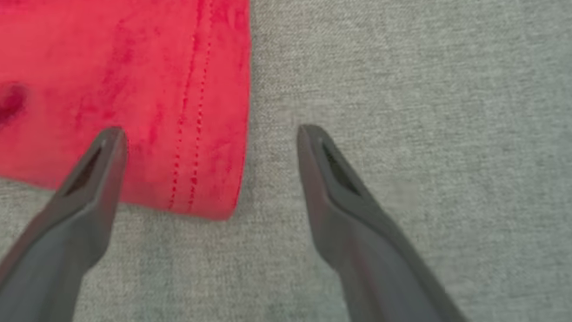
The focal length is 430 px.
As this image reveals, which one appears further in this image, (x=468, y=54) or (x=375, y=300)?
(x=468, y=54)

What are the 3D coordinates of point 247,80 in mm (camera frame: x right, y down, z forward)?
(-11, -24, 127)

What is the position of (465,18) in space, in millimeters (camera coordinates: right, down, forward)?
(57, -46, 147)

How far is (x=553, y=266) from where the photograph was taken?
0.466 ft

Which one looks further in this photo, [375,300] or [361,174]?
[361,174]

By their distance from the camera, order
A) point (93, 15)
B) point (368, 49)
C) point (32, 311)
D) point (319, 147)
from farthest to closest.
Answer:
point (368, 49), point (93, 15), point (319, 147), point (32, 311)

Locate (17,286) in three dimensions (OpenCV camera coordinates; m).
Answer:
(-0.041, 0.020, 0.062)

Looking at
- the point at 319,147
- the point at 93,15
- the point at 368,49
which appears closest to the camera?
the point at 319,147

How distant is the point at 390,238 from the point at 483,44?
9.3 centimetres

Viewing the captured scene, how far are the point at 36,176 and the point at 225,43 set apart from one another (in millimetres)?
71

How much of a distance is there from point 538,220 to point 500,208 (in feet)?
0.036

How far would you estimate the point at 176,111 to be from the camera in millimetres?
121

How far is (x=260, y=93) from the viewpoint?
0.137 m

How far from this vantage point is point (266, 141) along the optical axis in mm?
135

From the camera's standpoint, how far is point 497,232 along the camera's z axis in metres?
0.141

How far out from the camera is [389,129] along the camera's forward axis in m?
0.140

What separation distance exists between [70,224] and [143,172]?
0.148 feet

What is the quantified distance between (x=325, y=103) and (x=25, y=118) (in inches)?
3.64

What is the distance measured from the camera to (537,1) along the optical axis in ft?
0.493

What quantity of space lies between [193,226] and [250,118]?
37 millimetres

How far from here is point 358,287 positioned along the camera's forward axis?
0.261ft

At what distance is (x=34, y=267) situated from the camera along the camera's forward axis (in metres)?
0.066
